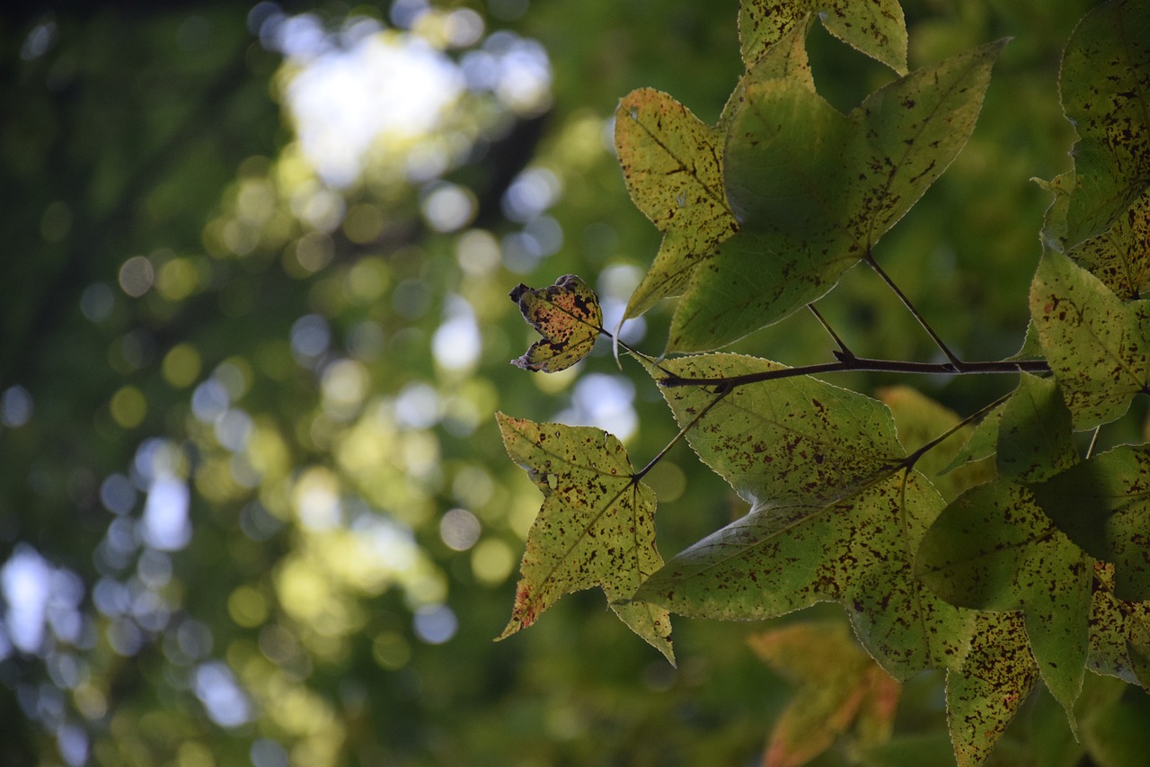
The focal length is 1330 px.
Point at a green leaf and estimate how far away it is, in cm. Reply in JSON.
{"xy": [822, 190], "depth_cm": 25.7}
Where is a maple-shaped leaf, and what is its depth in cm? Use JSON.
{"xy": [808, 512], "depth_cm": 27.6}
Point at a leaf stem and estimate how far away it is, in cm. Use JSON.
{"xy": [870, 365], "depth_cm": 25.7}
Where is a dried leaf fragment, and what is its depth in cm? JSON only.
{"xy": [559, 323], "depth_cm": 26.6}
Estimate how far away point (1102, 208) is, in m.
0.257
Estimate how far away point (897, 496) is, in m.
0.282
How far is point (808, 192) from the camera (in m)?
0.256
